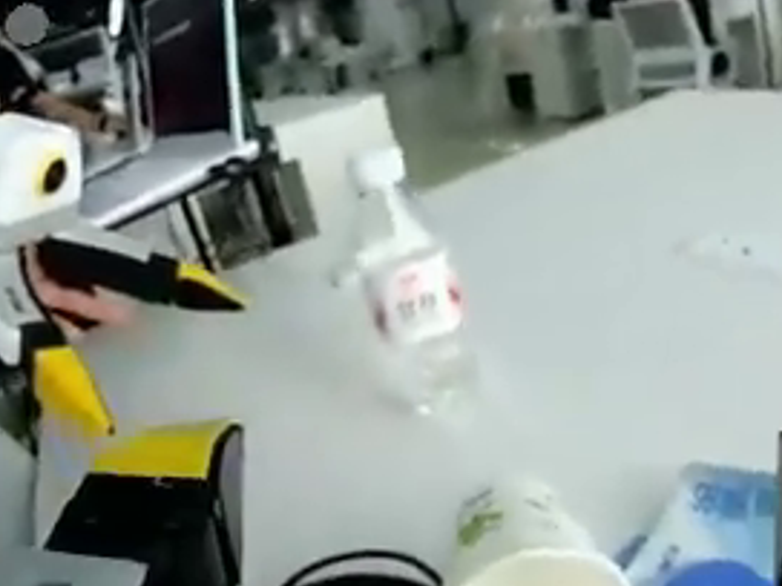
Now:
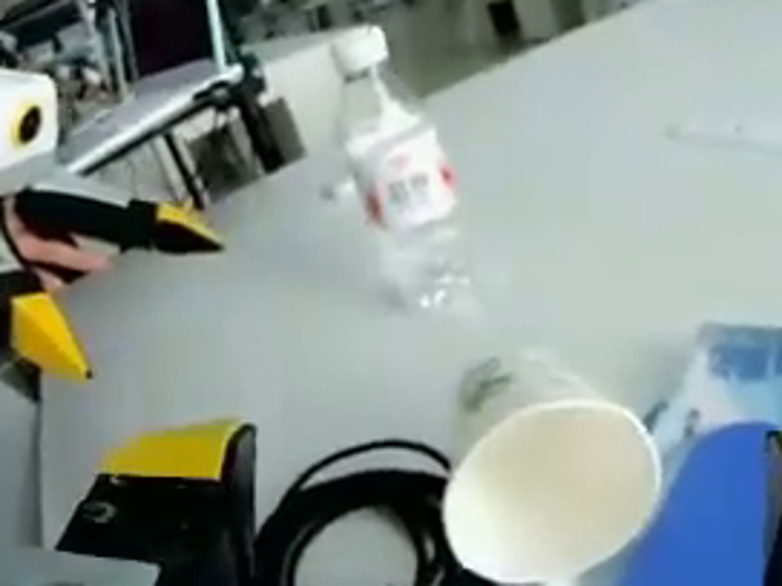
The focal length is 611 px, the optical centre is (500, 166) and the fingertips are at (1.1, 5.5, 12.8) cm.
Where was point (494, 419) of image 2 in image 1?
[485, 558]
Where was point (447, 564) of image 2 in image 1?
out of view
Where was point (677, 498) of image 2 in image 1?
out of view
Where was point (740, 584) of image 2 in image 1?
out of view
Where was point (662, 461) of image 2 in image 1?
out of view
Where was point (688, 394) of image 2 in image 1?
[668, 530]
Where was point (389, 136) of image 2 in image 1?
[400, 253]
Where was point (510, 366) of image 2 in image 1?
[503, 501]
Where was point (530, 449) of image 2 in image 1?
out of view
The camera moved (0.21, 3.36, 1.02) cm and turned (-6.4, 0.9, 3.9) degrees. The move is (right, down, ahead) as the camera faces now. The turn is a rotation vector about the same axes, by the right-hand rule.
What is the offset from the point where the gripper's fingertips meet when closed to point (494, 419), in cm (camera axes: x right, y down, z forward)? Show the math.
In image 1: (485, 558)
Lens distortion: too large to triangulate
Depth by eye ≈ 17.6 cm
Right of the camera ≈ -0.2 cm
Down from the camera ≈ 7.8 cm
Offset = (right, down, depth) − fingertips = (-0.2, 7.8, 17.6) − (1.1, 5.5, 12.8) = (-1.3, 2.3, 4.8) cm
Between the fingers? no
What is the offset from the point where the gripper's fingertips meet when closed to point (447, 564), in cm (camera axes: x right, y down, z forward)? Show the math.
In image 1: out of view, so can't triangulate
Depth by eye ≈ 19.6 cm
Right of the camera ≈ -2.1 cm
Down from the camera ≈ 15.1 cm
Offset = (right, down, depth) − fingertips = (-2.1, 15.1, 19.6) − (1.1, 5.5, 12.8) = (-3.2, 9.6, 6.8) cm
Between the fingers? no
